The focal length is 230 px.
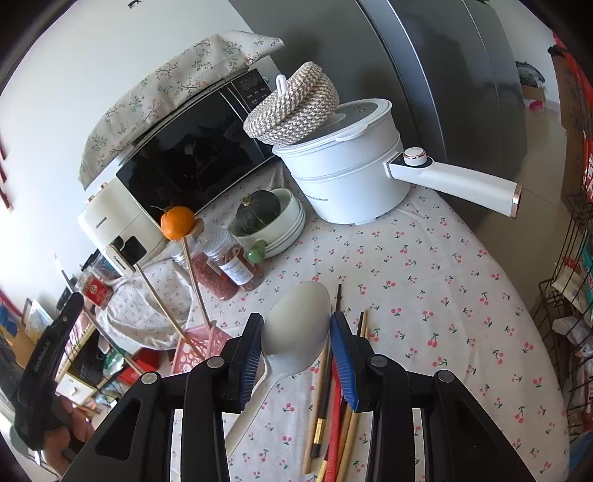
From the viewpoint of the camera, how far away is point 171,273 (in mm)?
596

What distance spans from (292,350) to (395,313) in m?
0.207

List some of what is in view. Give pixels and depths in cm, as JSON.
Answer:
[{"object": "cherry tablecloth", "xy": [445, 315], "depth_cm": 23.1}, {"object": "white spoon", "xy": [297, 330], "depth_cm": 11.2}]

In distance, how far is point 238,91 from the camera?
430 mm

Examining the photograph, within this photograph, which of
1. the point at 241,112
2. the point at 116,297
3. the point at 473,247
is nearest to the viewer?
the point at 473,247

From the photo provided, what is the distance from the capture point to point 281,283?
16.16 inches

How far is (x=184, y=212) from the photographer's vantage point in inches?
17.52

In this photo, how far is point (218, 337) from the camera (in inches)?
10.69

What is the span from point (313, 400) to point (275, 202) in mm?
364

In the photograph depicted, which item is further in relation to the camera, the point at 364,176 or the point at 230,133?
the point at 230,133

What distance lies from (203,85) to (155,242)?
48.0 centimetres

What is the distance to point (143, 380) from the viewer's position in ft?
0.200

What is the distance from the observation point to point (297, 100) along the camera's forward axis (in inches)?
10.32

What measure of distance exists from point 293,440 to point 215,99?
0.671m

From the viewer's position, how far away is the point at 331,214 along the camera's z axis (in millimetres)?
411

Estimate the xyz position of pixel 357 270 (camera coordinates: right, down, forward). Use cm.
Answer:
(9.3, 1.5, 35.0)

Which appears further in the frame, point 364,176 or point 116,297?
point 116,297

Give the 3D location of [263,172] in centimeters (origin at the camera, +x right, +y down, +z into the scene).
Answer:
(-9.9, -25.2, 61.2)
